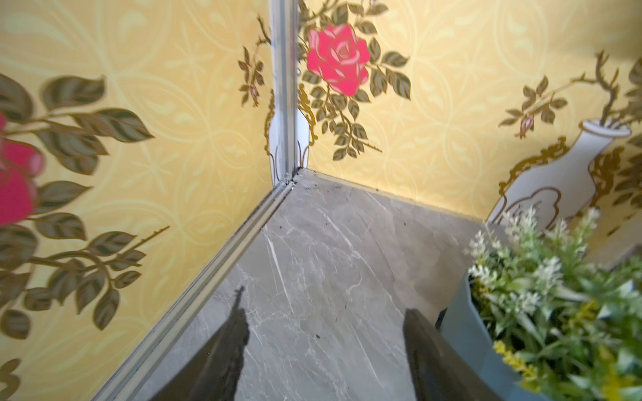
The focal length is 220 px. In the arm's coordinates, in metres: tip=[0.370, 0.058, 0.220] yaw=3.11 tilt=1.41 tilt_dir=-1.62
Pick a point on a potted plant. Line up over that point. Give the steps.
Potted plant: at (542, 320)
Spot straight below the gripper: below the picture
Error right in the picture ≈ 0.156 m
Error up in the picture ≈ 0.028 m
Picture right, in the arm's axes = (cos(yaw), sin(yaw)) = (cos(3.11), sin(3.11)) = (-1.000, 0.032)
Picture up, in the arm's axes = (-sin(yaw), cos(yaw)) = (-0.032, -1.000)
Move = error right × picture right + error up × picture up = 0.156 × (-1.000, 0.032) + 0.028 × (-0.032, -1.000) = (-0.157, -0.023) m
New position = tip + move = (0.370, 0.058) + (-0.157, -0.023) = (0.213, 0.035) m
Distance to move = √((-0.157)² + (-0.023)²) = 0.159 m
Already lined up (within 0.02 m)? 0.159 ≥ 0.02, so no
